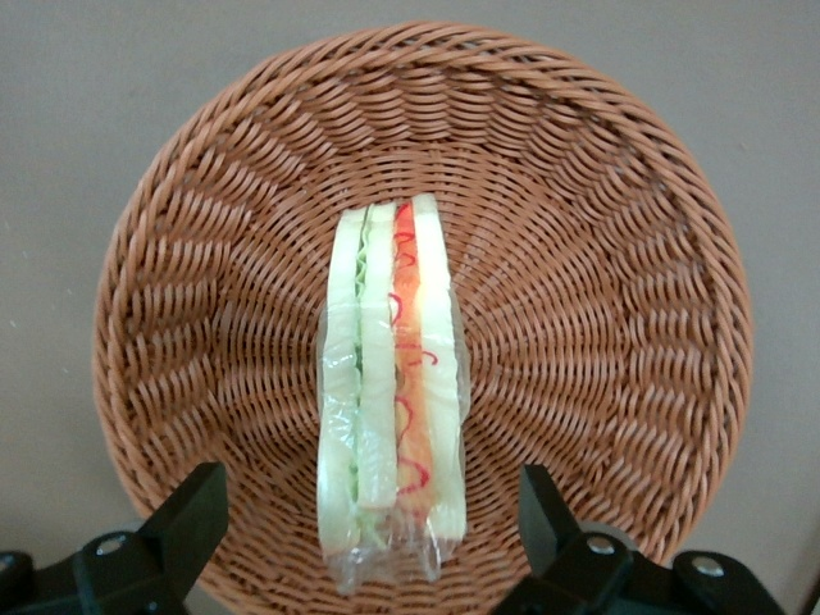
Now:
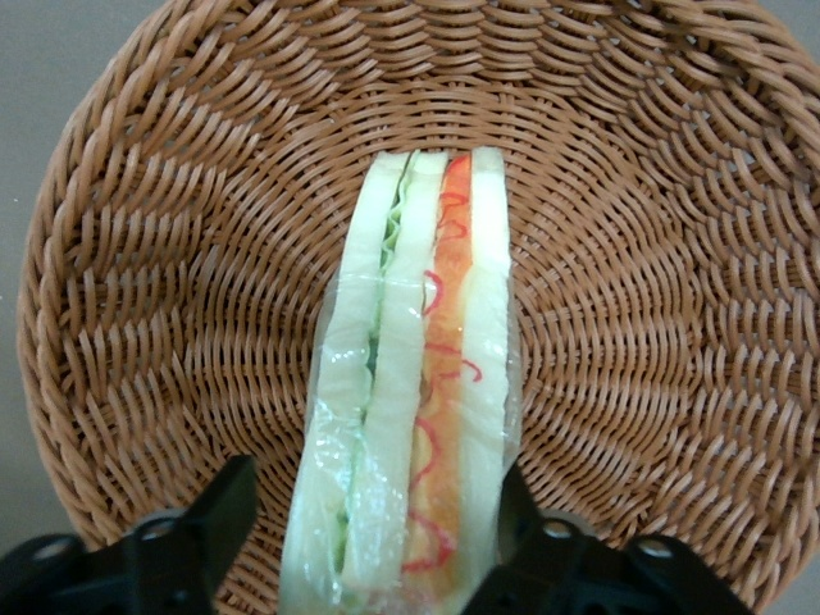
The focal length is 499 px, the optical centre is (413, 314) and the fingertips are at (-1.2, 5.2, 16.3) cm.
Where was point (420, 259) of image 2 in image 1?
[384, 285]
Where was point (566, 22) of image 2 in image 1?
[464, 96]
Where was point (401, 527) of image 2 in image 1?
[393, 466]
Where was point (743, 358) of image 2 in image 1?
[655, 320]
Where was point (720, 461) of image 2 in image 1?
[654, 405]
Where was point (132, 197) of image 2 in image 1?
[164, 275]
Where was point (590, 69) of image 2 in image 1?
[490, 123]
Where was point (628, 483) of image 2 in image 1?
[590, 438]
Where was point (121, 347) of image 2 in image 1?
[169, 391]
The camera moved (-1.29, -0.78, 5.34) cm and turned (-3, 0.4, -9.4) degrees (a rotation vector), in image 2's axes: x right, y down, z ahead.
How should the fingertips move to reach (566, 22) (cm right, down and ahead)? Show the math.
Match in image 1: (464, 96)
Lens distortion: small
With the camera's turn undone = (464, 96) rotated by (3, -0.4, 9.4) degrees = (500, 76)
Disparity in x = 500 − 566 = -66 px
Pixels from centre = 500 − 413 = 87 px
Depth = (focal length × move right − pixels from centre × move ahead) ÷ disparity = (499 × (-1.29) − 87 × 5.34) ÷ (-66) = (-643.71 − 464.58) ÷ (-66) = -1108.29 ÷ (-66) = 16.8 cm
Right of the camera = (x − centre x) × depth ÷ focal length = (566 − 413) × 16.8 ÷ 499 = 5.2 cm
Down from the camera = (y − centre y) × depth ÷ focal length = (22 − 314) × 16.8 ÷ 499 = -9.8 cm
Offset = (right, down, depth) − fingertips = (5.2, -9.8, 16.8) − (-1.2, 5.2, 16.3) = (6.4, -15.0, 0.5) cm
Between the fingers? no
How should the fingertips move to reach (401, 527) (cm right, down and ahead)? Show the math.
Match in image 1: (393, 466)
Lens distortion: small
With the camera's turn undone = (393, 466) rotated by (3, -0.4, 9.4) degrees = (368, 433)
Disparity in y = 433 − 527 = -94 px
Pixels from centre = 433 − 314 = 119 px
Depth = (focal length × move down − pixels from centre × move ahead) ÷ disparity = (499 × (-0.78) − 119 × 5.34) ÷ (-94) = (-389.22 − 635.46) ÷ (-94) = -1024.68 ÷ (-94) = 10.9 cm
Right of the camera = (x − centre x) × depth ÷ focal length = (401 − 413) × 10.9 ÷ 499 = -0.3 cm
Down from the camera = (y − centre y) × depth ÷ focal length = (527 − 314) × 10.9 ÷ 499 = 4.7 cm
Offset = (right, down, depth) − fingertips = (-0.3, 4.7, 10.9) − (-1.2, 5.2, 16.3) = (0.9, -0.5, -5.4) cm
Between the fingers? no
